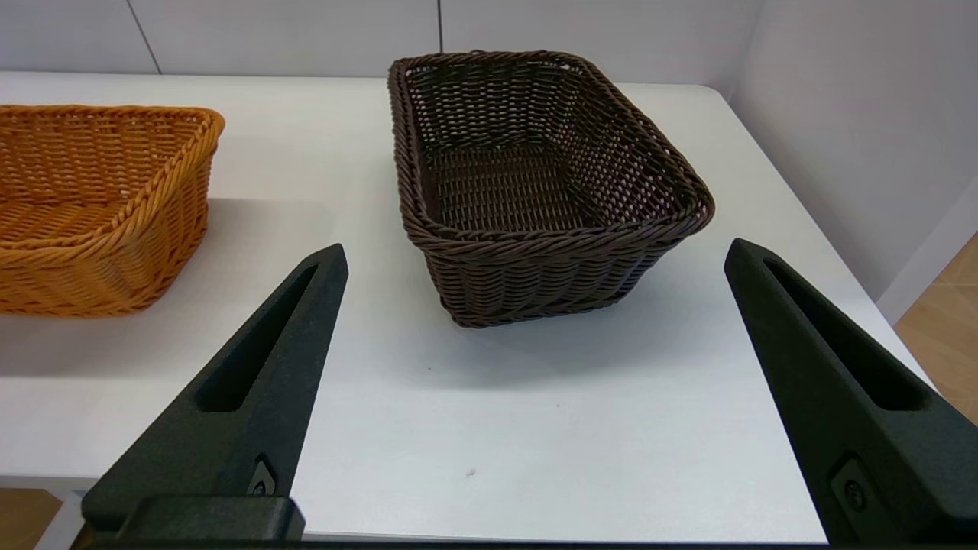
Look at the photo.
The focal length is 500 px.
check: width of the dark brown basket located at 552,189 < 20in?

yes

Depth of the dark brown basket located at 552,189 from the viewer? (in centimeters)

51cm

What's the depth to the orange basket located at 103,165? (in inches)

18in

